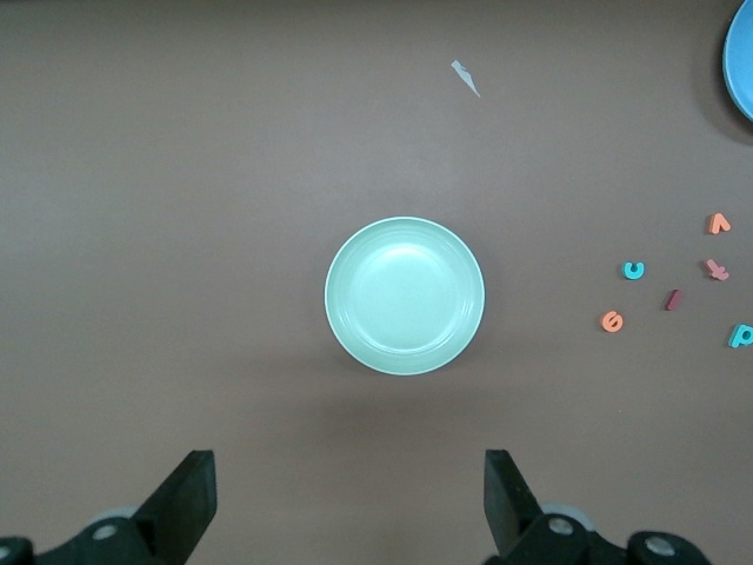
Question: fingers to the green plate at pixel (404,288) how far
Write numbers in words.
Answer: Forty-two centimetres.

